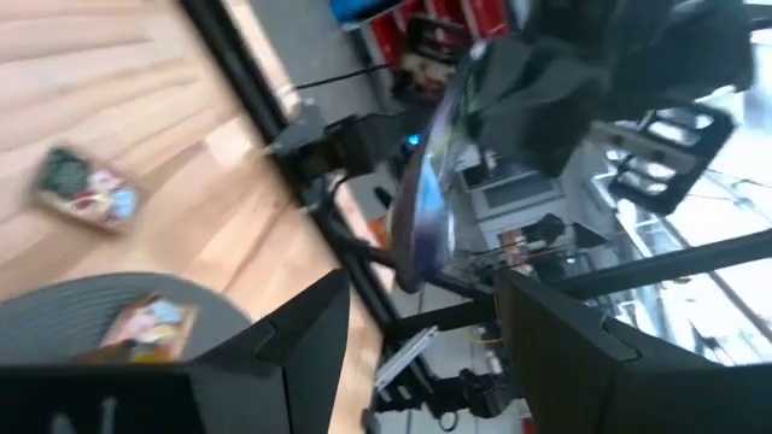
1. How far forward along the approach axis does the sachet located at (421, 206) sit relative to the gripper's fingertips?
2.5 centimeters
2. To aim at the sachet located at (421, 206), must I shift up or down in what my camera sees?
Up
